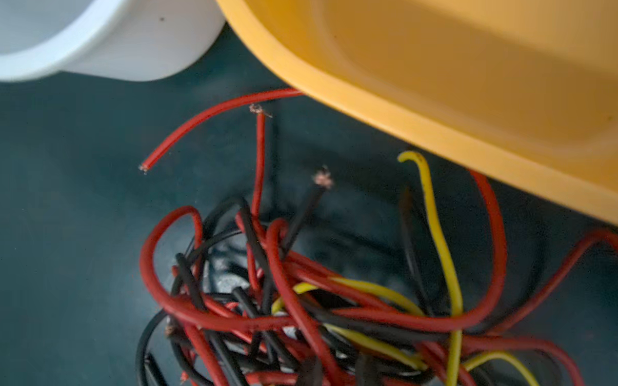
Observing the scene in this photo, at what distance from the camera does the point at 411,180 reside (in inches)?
5.42

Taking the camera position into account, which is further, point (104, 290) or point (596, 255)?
point (104, 290)

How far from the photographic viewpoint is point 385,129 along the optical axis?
75 millimetres

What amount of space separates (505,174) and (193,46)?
4.59 inches

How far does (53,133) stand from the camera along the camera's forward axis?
17.5 cm

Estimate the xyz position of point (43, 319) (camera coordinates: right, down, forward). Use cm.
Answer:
(-12.9, 5.7, 18.5)

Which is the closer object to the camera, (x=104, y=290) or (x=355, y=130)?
(x=355, y=130)

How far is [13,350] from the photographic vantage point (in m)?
0.19

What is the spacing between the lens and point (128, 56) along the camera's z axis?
0.11 m

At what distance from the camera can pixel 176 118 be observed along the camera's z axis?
0.523 ft

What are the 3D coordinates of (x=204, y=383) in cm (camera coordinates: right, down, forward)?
(-4.0, 7.0, 14.4)

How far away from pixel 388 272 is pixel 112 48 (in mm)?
120

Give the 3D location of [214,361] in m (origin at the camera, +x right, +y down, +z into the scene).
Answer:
(-0.028, 0.048, 0.112)

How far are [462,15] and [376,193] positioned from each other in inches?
2.85

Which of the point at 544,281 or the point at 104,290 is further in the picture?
the point at 104,290

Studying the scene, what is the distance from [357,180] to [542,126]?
7.2 centimetres

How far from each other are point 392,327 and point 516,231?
69 mm

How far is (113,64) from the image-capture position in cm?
11.3

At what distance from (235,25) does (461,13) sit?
0.09m

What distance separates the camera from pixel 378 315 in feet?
0.33

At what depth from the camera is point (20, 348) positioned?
190 mm
